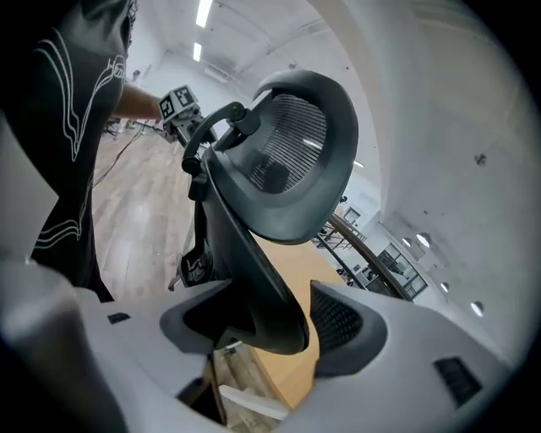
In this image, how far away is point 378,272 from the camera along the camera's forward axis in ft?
2.257

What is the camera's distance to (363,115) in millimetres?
2410

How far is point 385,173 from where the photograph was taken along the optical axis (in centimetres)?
177.6
